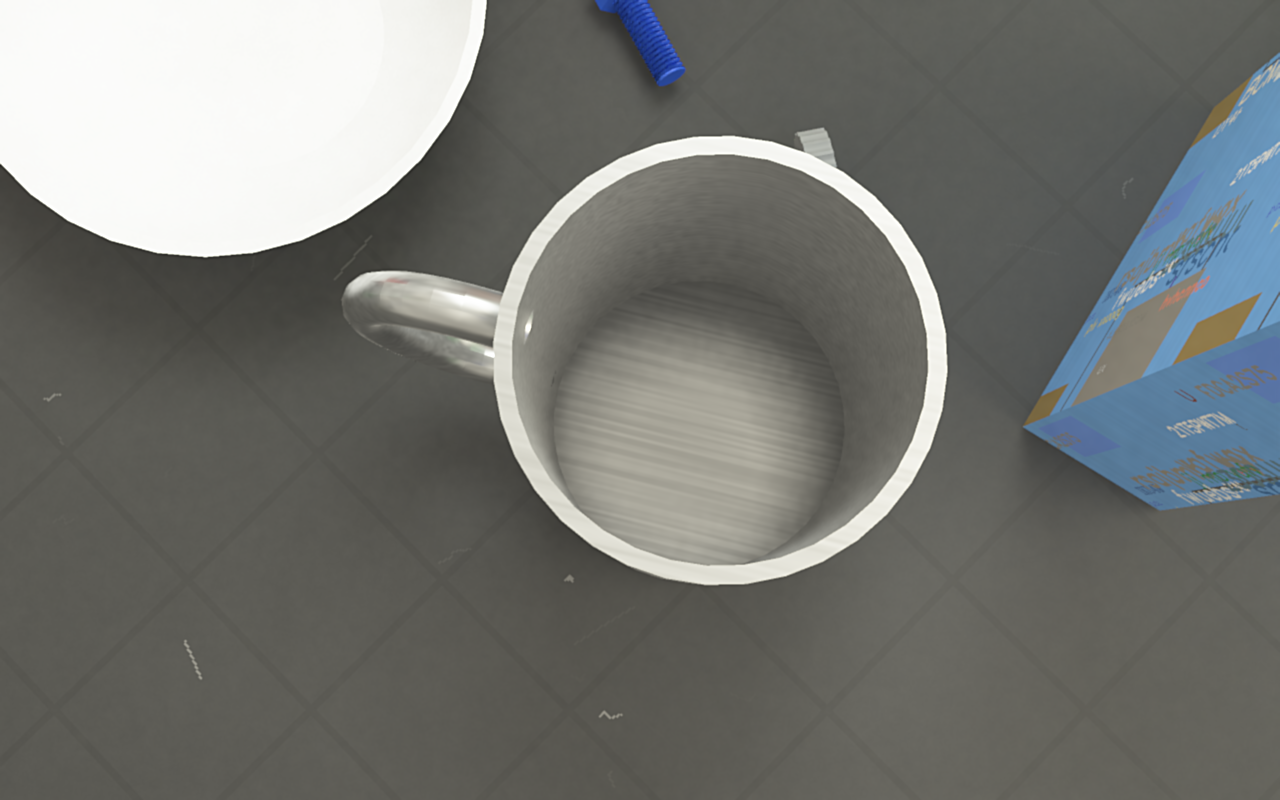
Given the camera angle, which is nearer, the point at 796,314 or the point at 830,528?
the point at 830,528

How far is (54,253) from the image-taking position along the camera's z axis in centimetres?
35.1

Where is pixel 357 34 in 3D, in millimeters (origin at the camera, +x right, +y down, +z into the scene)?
(-69, -89, 353)

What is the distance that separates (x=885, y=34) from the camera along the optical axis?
35.6 cm

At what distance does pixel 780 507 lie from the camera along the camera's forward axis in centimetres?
33.8

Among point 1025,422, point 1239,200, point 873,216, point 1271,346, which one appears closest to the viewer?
point 1271,346

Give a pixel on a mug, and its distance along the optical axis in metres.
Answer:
(698,357), 0.342 metres

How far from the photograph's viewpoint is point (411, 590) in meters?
0.34

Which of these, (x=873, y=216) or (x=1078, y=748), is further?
(x=1078, y=748)

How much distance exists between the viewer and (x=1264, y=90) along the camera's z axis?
0.31 metres

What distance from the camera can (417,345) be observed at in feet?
1.00

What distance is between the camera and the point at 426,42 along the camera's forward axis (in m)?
0.34

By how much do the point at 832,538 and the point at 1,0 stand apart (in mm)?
235

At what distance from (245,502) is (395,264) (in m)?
0.07

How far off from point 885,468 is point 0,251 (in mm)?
227

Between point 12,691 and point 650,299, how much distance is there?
176 mm

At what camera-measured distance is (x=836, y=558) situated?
34.0 centimetres

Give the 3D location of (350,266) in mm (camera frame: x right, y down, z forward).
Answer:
(-70, -32, 350)
